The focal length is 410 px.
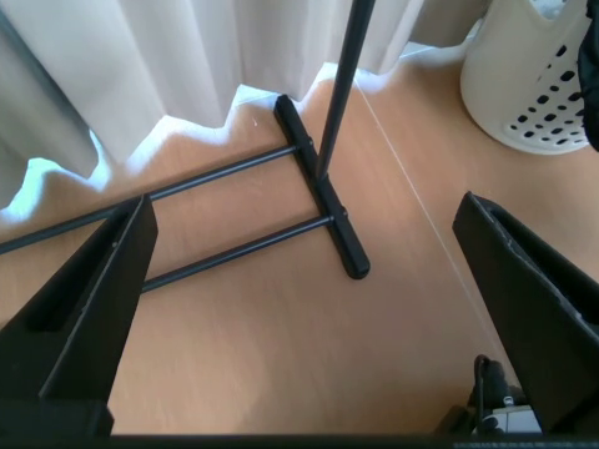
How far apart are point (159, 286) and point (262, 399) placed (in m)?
0.270

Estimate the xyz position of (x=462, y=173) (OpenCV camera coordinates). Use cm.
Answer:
(33.7, -10.6, 86.7)

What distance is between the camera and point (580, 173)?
0.886 m

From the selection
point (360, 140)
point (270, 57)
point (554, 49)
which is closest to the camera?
point (554, 49)

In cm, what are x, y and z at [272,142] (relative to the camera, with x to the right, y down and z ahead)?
(-5.8, -17.3, 86.5)

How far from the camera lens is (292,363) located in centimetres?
71.5

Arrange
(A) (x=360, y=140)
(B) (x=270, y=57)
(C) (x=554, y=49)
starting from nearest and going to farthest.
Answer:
1. (C) (x=554, y=49)
2. (B) (x=270, y=57)
3. (A) (x=360, y=140)

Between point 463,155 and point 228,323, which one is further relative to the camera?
point 463,155

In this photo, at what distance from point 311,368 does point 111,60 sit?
600mm

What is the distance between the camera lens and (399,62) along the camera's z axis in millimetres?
954

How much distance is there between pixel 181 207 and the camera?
0.798m

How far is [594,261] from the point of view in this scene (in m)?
0.821

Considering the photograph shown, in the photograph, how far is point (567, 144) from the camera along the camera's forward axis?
821 millimetres

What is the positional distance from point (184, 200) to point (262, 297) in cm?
25.0

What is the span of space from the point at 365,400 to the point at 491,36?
0.698m

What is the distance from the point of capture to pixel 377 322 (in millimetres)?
751

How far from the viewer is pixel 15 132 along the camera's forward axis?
26.25 inches

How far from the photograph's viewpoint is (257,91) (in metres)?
0.884

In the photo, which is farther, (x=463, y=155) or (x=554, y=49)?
(x=463, y=155)

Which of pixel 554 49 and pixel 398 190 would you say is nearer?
pixel 554 49

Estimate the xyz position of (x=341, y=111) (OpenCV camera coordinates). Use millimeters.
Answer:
(59, -163, 593)

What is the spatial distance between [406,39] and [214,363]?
73.5 cm

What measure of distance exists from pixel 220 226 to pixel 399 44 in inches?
20.43
